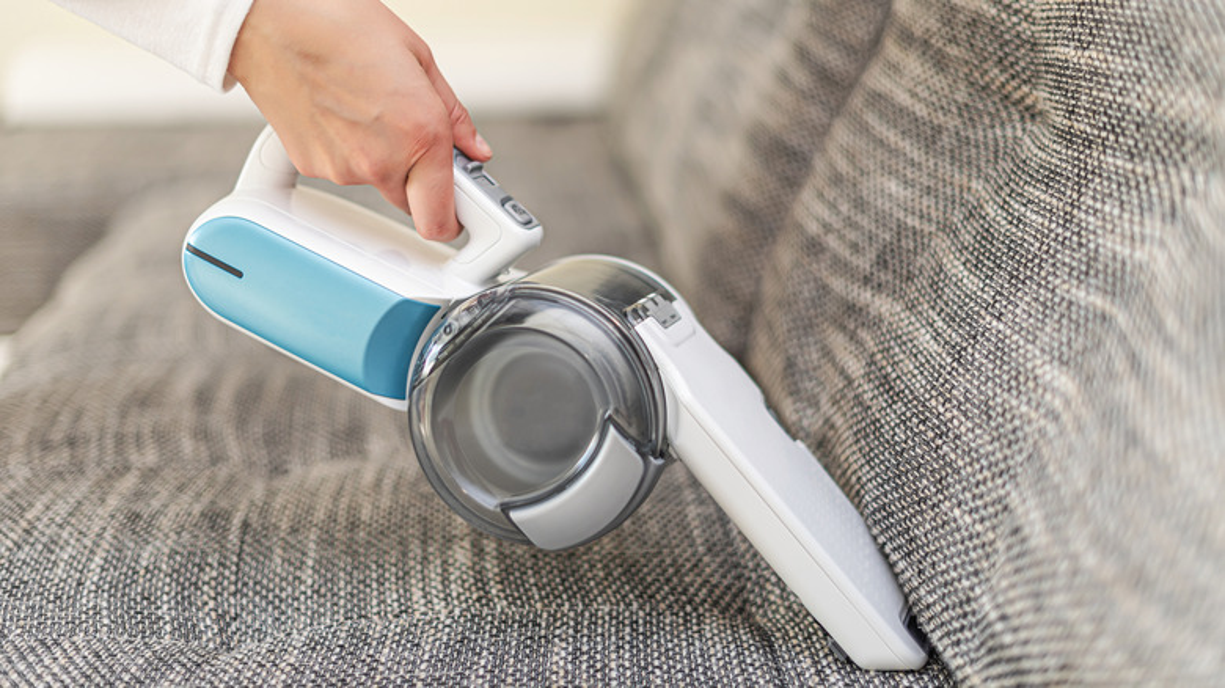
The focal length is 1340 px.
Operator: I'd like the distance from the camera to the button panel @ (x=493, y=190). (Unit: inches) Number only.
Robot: 27.6
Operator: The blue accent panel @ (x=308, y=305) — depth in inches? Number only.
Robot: 27.6
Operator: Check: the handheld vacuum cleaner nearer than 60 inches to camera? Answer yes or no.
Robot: Yes
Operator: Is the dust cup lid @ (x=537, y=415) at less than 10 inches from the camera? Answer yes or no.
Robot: No
